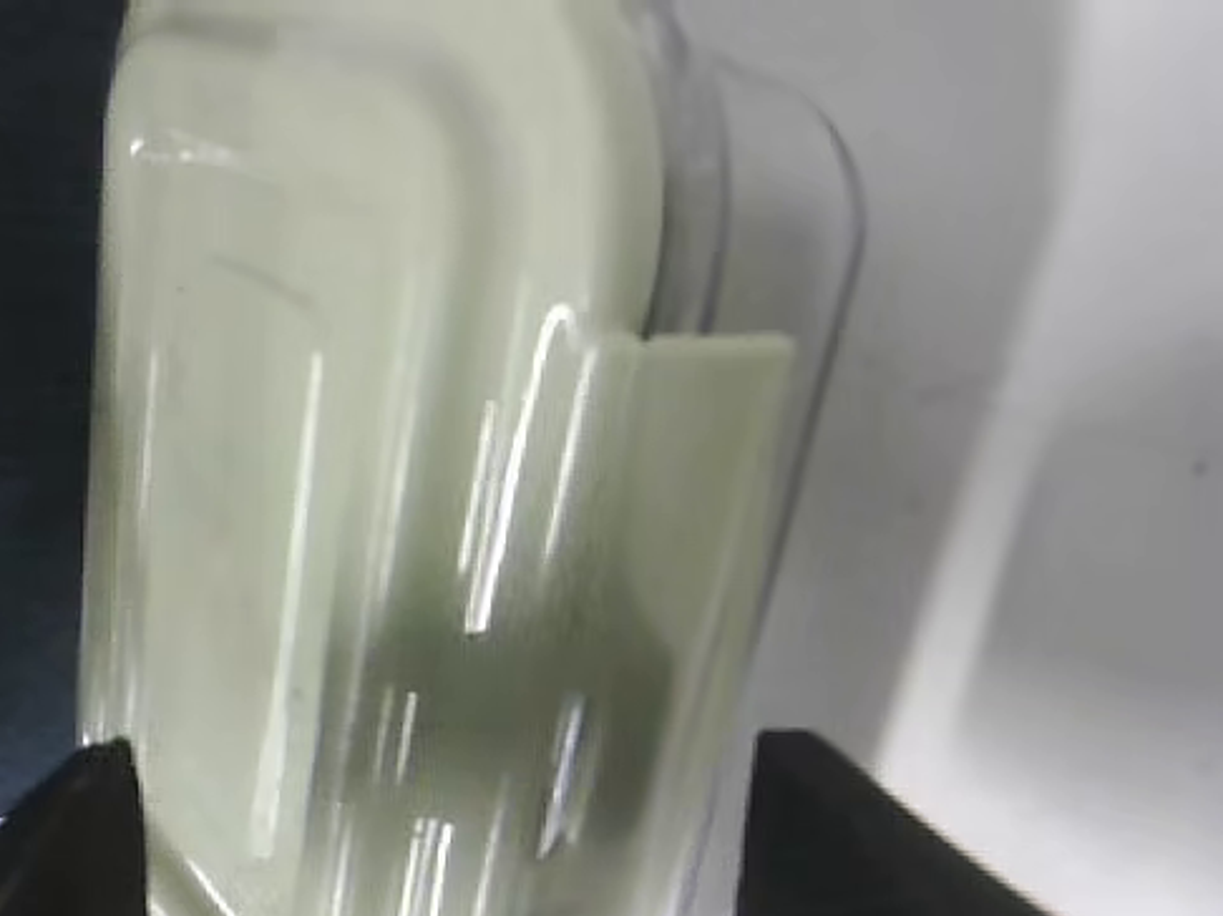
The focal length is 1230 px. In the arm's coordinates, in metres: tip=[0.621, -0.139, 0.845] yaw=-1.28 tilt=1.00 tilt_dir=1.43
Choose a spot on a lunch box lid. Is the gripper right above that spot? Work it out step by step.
Lunch box lid: pixel (398, 630)
Going straight down, the gripper lands at: (491, 803)
Gap right in the picture ≈ -0.009 m
Gap up in the picture ≈ 0.017 m
Picture right, in the arm's axes = (cos(yaw), sin(yaw)) = (cos(-1.28), sin(-1.28)) = (0.287, -0.958)
Picture up, in the arm's axes = (-sin(yaw), cos(yaw)) = (0.958, 0.287)
Move = gap right × picture right + gap up × picture up = -0.009 × (0.287, -0.958) + 0.017 × (0.958, 0.287) = (0.014, 0.014) m
Target = tip + move = (0.621, -0.139) + (0.014, 0.014) = (0.635, -0.125) m
Length of the move = √(0.014² + 0.014²) = 0.01980 m
Lined up (within 0.02 m)? 0.01980 < 0.02, so yes
